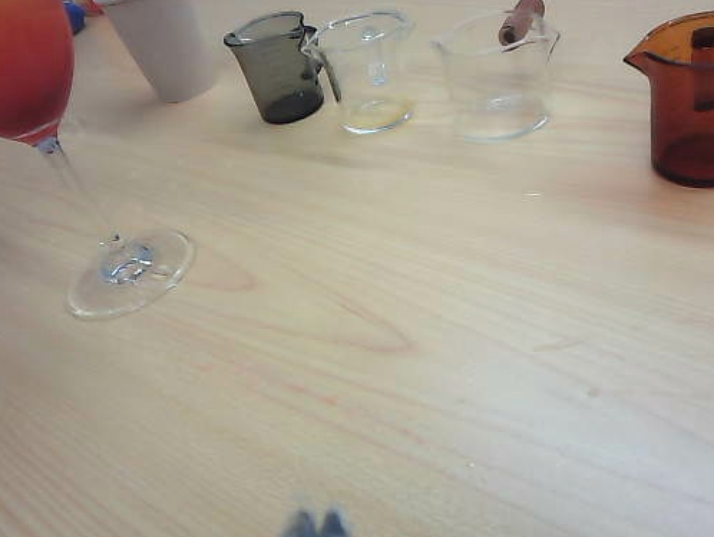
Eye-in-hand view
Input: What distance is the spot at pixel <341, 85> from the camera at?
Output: Its depth is about 0.449 metres.
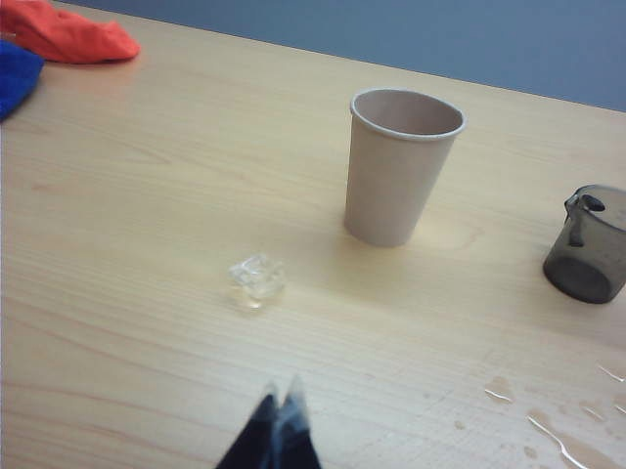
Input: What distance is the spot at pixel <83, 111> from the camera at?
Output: Its depth is about 0.429 metres.
